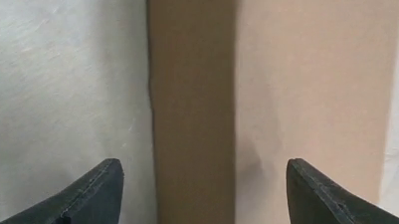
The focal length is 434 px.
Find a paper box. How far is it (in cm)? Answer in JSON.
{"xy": [275, 75], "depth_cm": 15.0}
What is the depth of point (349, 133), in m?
0.182
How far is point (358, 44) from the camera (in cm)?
16.9
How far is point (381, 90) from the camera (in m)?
0.186
